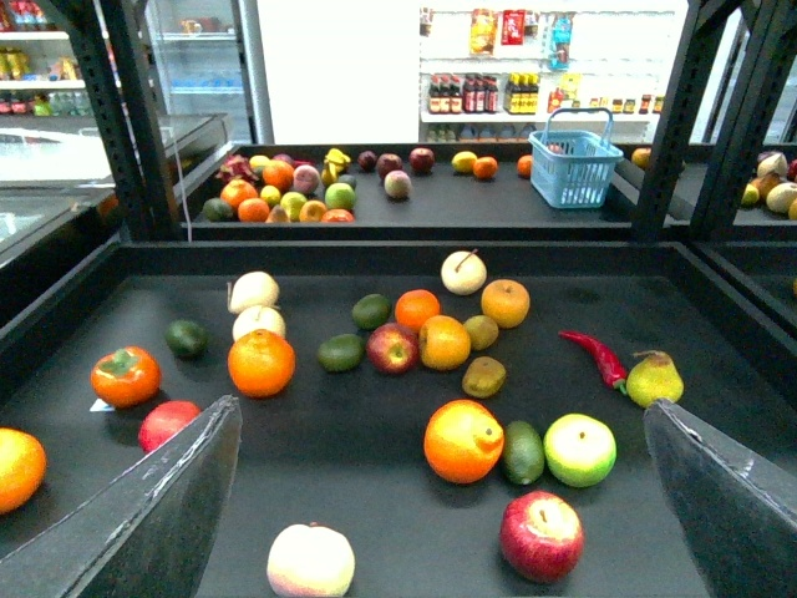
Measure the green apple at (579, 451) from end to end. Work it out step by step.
Actual size ≈ 8.2 cm
Opposite edges: (579, 414), (579, 486)
Size in pixels = 486 − 414 = 72 px
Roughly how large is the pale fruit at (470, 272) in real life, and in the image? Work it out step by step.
Actual size ≈ 8.7 cm
Opposite edges: (441, 272), (486, 272)
Size in pixels = 486 − 441 = 45 px
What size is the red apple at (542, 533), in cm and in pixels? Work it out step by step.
Actual size ≈ 8.0 cm
Opposite edges: (511, 565), (569, 507)
Size in pixels = √((569 − 511)² + (565 − 507)²) = 82 px
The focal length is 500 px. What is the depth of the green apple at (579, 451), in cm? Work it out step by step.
Depth = focal length × actual size ÷ size in pixels = 500 × 8.2 ÷ 72 = 56.9 cm
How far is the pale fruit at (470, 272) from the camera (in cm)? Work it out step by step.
Depth = focal length × actual size ÷ size in pixels = 500 × 8.7 ÷ 45 = 96.7 cm
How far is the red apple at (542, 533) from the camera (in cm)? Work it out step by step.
Depth = focal length × actual size ÷ size in pixels = 500 × 8.0 ÷ 82 = 48.8 cm
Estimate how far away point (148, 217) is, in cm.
103.6
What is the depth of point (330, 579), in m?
0.45
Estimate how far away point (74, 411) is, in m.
0.70
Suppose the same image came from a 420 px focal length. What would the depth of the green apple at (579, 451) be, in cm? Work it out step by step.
Depth = focal length × actual size ÷ size in pixels = 420 × 8.2 ÷ 72 = 47.8 cm
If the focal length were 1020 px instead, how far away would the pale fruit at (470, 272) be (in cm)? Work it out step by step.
Depth = focal length × actual size ÷ size in pixels = 1020 × 8.7 ÷ 45 = 197.2 cm
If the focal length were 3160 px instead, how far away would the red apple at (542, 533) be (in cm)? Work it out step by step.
Depth = focal length × actual size ÷ size in pixels = 3160 × 8.0 ÷ 82 = 308.3 cm
